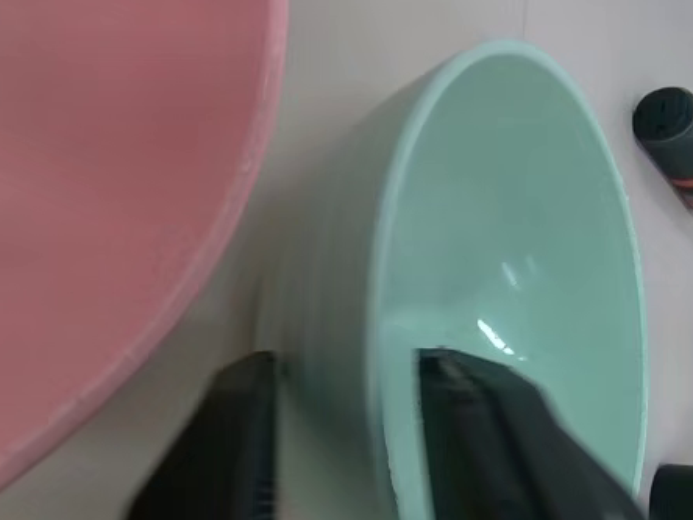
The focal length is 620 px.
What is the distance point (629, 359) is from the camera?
18.7 cm

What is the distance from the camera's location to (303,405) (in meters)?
0.095

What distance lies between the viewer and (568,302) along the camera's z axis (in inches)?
7.63

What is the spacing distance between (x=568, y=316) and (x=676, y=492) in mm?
259

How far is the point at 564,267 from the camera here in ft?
0.630

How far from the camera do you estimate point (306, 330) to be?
0.095 meters

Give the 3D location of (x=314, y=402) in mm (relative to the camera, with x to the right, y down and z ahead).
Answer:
(-5, 22, 93)

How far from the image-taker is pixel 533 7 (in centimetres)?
28.2

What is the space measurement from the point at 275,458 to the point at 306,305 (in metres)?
0.027

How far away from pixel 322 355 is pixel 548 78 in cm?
8.5

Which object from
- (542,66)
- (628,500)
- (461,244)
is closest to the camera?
(628,500)

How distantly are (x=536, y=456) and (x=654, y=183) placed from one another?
39.2 cm

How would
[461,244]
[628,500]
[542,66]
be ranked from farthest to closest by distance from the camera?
[461,244] > [542,66] > [628,500]

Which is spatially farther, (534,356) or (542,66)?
(534,356)

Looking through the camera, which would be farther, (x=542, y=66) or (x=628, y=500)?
(x=542, y=66)

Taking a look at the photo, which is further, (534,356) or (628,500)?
(534,356)

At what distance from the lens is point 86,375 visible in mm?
67

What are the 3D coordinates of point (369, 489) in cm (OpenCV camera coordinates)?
(0.3, 3.4, 8.9)

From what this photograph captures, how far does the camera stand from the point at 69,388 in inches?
2.59

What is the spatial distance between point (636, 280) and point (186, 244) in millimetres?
148

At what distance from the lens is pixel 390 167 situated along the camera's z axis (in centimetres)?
9.0

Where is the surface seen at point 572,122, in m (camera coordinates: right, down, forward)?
(0.054, -0.033, 0.158)
